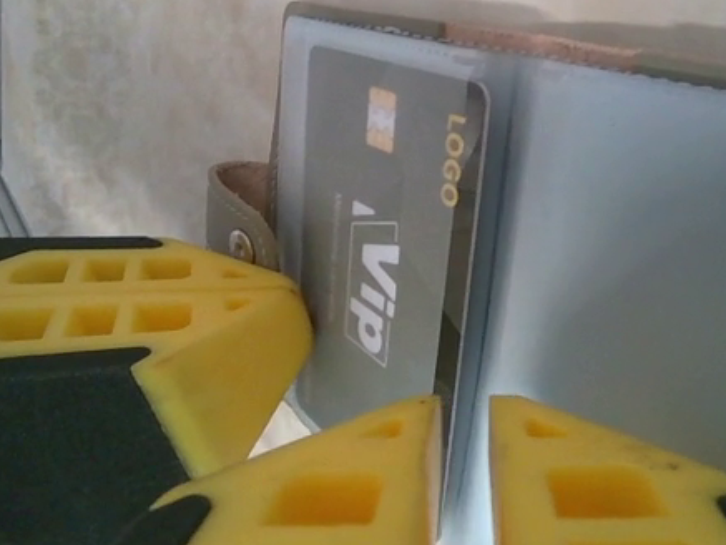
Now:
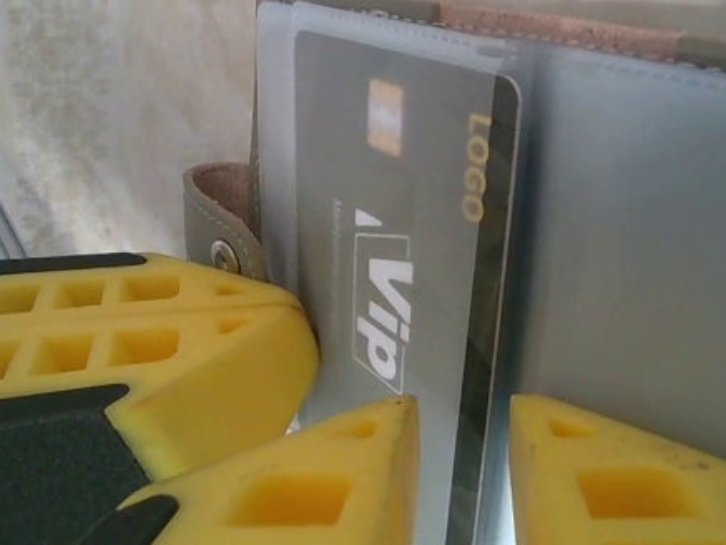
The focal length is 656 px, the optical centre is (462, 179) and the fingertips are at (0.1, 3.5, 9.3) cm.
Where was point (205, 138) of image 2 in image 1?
[224, 141]
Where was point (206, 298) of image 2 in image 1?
[214, 279]
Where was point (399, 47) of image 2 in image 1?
[392, 58]
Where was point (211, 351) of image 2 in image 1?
[220, 324]
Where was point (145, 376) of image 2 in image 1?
[163, 342]
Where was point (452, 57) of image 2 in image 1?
[433, 66]
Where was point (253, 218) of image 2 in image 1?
[269, 211]
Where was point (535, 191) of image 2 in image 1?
[509, 185]
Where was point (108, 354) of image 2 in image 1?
[131, 322]
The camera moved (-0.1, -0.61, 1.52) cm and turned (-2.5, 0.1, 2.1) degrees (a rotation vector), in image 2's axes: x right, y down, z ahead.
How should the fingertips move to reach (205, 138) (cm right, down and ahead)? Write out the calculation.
In image 1: (224, 141)
Lens distortion: small
With the camera's turn undone = (224, 141) rotated by (2.5, -0.1, -2.1) degrees = (220, 121)
Disparity in y = 121 − 138 = -17 px
Pixels from centre = 121 − 179 = -58 px
Depth = (focal length × move down − pixels from centre × move ahead) ÷ disparity = (656 × (-0.61) − (-58) × 1.52) ÷ (-17) = (-400.16 − (-88.16)) ÷ (-17) = -312 ÷ (-17) = 18.4 cm
Right of the camera = (x − centre x) × depth ÷ focal length = (205 − 462) × 18.4 ÷ 656 = -7.2 cm
Down from the camera = (y − centre y) × depth ÷ focal length = (138 − 179) × 18.4 ÷ 656 = -1.1 cm
Offset = (right, down, depth) − fingertips = (-7.2, -1.1, 18.4) − (0.1, 3.5, 9.3) = (-7.3, -4.6, 9.1) cm
Between the fingers? no
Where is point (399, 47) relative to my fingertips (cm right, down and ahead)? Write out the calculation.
In image 1: (392, 58)
Lens distortion: small
With the camera's turn undone = (392, 58) rotated by (2.5, -0.1, -2.1) degrees = (385, 31)
Disparity in y = 31 − 47 = -16 px
Pixels from centre = 31 − 179 = -148 px
Depth = (focal length × move down − pixels from centre × move ahead) ÷ disparity = (656 × (-0.61) − (-148) × 1.52) ÷ (-16) = (-400.16 − (-224.96)) ÷ (-16) = -175.2 ÷ (-16) = 10.9 cm
Right of the camera = (x − centre x) × depth ÷ focal length = (399 − 462) × 10.9 ÷ 656 = -1.0 cm
Down from the camera = (y − centre y) × depth ÷ focal length = (47 − 179) × 10.9 ÷ 656 = -2.2 cm
Offset = (right, down, depth) − fingertips = (-1.0, -2.2, 10.9) − (0.1, 3.5, 9.3) = (-1.1, -5.7, 1.6) cm
Between the fingers? no
